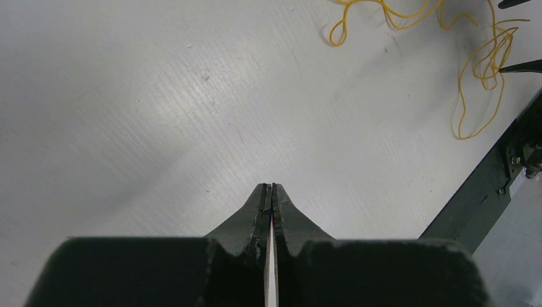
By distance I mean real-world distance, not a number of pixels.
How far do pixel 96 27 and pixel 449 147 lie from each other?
1.264 ft

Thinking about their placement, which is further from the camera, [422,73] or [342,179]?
[422,73]

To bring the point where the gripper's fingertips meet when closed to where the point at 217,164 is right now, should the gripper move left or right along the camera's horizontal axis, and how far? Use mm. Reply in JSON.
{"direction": "left", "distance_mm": 42}

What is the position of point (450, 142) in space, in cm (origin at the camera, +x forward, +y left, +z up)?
(35.2, -22.5, 1.7)

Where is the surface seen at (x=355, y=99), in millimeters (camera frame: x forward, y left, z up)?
(262, -76, 54)

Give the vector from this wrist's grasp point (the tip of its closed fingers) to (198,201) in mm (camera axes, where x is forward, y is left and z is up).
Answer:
(58, 56, -15)

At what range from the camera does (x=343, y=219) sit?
0.926ft

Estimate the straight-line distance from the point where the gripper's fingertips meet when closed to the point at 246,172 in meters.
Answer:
0.076

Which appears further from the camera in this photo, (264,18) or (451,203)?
(451,203)

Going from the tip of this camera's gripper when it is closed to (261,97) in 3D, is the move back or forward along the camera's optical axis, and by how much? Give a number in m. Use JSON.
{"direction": "forward", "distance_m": 0.067}

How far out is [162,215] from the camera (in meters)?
0.196

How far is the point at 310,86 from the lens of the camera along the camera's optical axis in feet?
0.777

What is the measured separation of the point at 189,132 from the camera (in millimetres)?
195

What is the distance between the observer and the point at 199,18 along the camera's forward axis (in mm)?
185

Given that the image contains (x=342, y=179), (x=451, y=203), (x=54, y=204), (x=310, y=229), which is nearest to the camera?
(x=310, y=229)

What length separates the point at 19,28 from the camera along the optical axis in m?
0.144

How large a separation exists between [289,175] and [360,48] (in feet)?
0.438

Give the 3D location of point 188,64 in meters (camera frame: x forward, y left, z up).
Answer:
(0.187, 0.059, 0.062)

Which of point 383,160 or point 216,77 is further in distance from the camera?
point 383,160

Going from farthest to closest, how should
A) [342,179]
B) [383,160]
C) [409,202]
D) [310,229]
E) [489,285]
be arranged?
[489,285] > [409,202] > [383,160] > [342,179] > [310,229]

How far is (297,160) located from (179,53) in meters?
0.125

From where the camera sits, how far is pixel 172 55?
18.1 cm

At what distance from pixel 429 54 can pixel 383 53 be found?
7.4 cm

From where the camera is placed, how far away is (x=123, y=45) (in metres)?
0.167

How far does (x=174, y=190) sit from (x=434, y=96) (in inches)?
11.77

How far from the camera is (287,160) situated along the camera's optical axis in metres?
0.238
